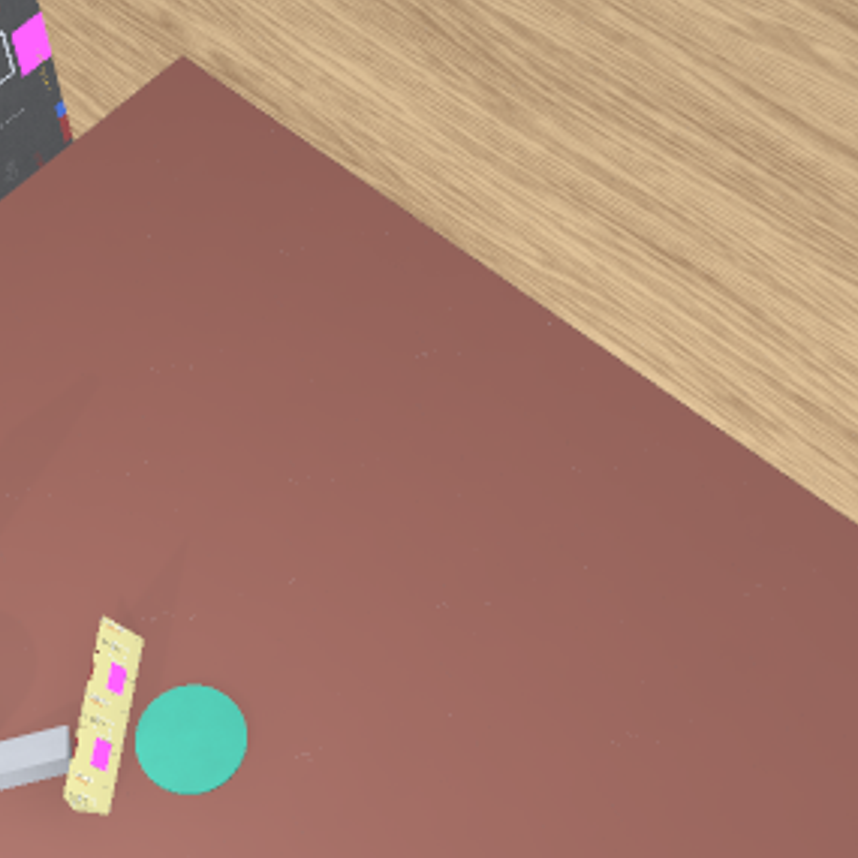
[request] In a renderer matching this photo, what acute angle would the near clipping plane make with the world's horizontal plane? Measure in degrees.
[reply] 30°
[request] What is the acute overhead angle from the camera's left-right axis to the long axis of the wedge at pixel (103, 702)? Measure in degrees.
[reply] 85°
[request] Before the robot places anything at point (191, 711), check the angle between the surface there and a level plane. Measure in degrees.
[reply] 0°
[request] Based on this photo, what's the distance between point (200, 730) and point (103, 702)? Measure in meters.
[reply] 0.078m
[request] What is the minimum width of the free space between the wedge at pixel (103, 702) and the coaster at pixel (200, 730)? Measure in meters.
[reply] 0.009m
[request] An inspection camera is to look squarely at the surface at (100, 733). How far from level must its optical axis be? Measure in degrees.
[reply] 33°
